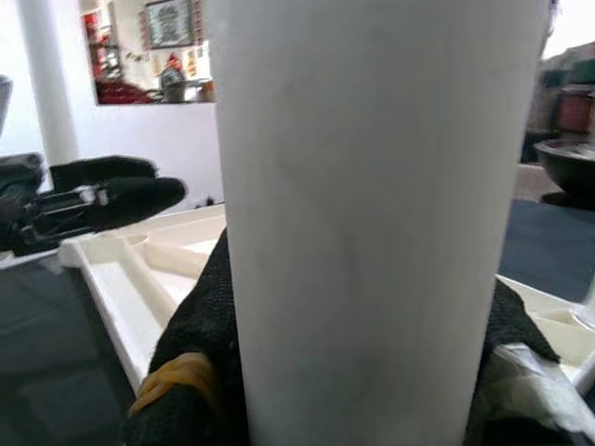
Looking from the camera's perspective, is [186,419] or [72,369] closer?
[186,419]

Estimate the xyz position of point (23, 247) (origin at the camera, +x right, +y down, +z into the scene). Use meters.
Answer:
(-0.163, 0.017, 0.226)

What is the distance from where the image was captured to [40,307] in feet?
1.272

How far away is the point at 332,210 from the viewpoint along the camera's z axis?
0.168ft

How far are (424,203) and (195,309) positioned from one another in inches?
1.65

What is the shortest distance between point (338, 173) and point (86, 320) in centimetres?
39.4

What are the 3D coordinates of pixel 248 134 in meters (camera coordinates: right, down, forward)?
(-0.007, -0.012, 0.054)

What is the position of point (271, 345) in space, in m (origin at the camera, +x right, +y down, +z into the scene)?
(-0.004, 0.019, 0.057)

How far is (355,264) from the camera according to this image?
5.3 cm

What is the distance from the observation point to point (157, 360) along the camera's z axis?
60 millimetres

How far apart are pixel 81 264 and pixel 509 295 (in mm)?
439

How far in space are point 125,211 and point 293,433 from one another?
205mm

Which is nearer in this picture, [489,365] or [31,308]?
[489,365]

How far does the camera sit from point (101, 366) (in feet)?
0.977

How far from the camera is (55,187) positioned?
0.249 metres

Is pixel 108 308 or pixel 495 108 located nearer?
pixel 495 108

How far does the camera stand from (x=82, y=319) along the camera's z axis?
14.51 inches

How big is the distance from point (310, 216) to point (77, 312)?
40.6 cm

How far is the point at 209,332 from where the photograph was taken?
6.2 centimetres

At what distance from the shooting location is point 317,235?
5.3cm

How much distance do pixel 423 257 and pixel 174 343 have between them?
0.135ft
